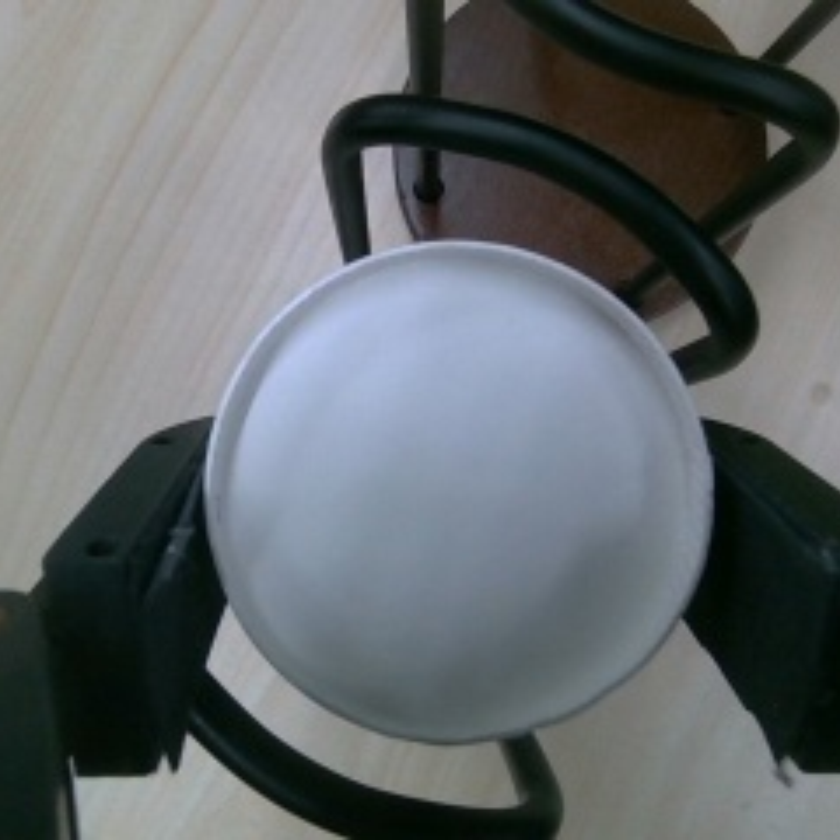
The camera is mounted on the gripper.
Width of the white paper cup please. Measure in m. Digits only. 0.054
How far is the white paper cup from me, looking through this camera? Measure in m. Digits only. 0.081
